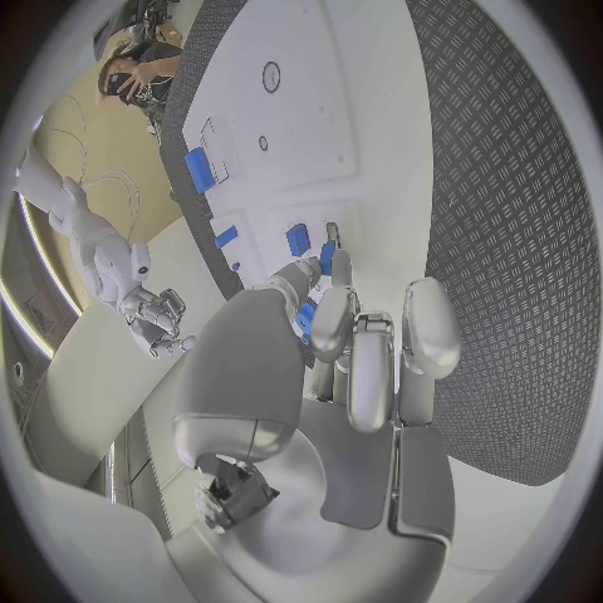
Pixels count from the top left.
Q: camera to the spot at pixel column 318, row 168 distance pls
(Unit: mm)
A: 115
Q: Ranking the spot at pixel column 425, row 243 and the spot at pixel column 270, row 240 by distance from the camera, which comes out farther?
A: spot at pixel column 270, row 240
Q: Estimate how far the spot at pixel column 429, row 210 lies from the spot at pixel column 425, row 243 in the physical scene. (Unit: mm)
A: 19
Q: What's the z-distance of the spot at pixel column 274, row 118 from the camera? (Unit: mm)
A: 110
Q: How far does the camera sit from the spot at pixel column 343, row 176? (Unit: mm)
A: 107
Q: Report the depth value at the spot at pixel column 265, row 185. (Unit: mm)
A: 164
